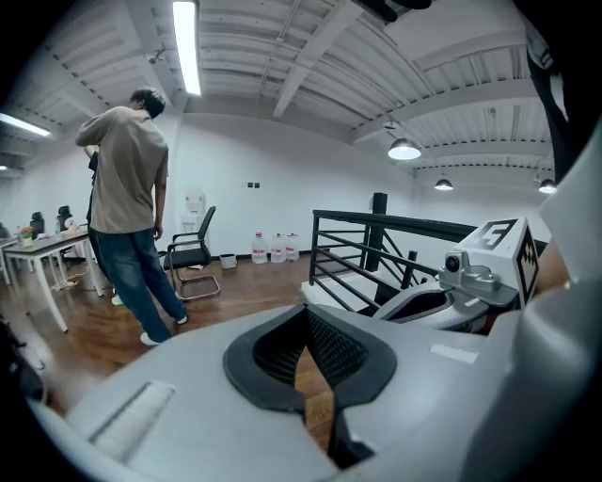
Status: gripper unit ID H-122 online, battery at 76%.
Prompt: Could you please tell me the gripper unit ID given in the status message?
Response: H-122

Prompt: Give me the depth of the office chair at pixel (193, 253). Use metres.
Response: 1.29 m

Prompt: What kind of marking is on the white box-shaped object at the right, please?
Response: It has a bold black-and-white blocky pattern.

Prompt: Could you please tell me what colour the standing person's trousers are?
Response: The trousers are blue.

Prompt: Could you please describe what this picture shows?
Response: A wide-angle view over a grey gripper shows a white-walled office with a person standing near a table, a chair, some large bottles by the wall and a dark railing.

